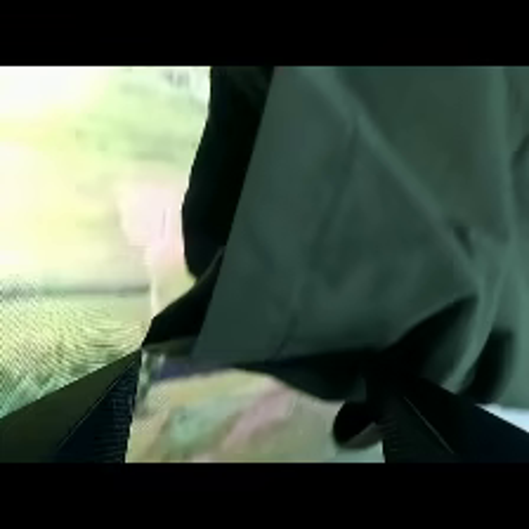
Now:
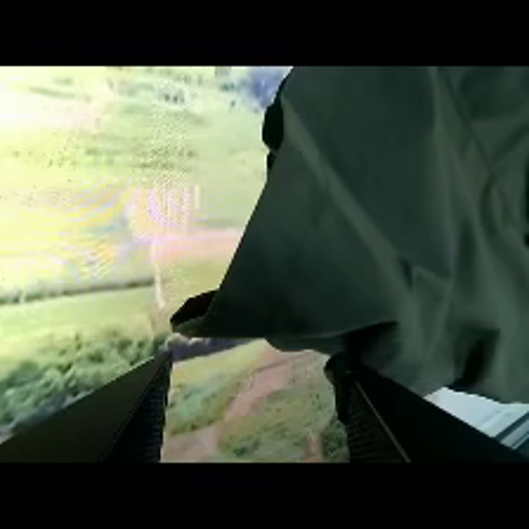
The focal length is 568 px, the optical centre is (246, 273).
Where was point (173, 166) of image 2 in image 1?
moved
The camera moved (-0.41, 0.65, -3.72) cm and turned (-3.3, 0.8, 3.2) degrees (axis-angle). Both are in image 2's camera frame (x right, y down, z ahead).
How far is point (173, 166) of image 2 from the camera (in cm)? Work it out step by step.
Same point in image 1: it moved, so can't triangulate
Depth ≈ 20.4 cm
